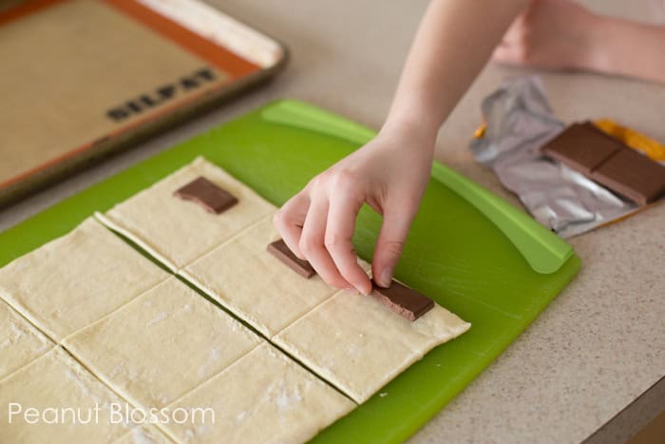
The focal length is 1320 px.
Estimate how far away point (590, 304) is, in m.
0.683
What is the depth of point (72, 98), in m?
0.854
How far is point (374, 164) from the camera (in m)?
0.678
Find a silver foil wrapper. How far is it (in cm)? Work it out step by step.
Position in the image: (535, 170)
Edges: (489, 96), (590, 229)
Size in the image = √((590 − 489)² + (229 − 96)²) = 167 px
Real size ≈ 9.7 cm
Depth = focal length × real size / size in the image = 1320 × 9.7 / 167 = 76.7 cm
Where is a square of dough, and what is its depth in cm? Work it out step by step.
Position in the image: (161, 345)
Edges: (76, 357), (255, 334)
Size in the image = √((255 − 76)² + (357 − 334)²) = 180 px
Real size ≈ 8.8 cm
Depth = focal length × real size / size in the image = 1320 × 8.8 / 180 = 64.5 cm
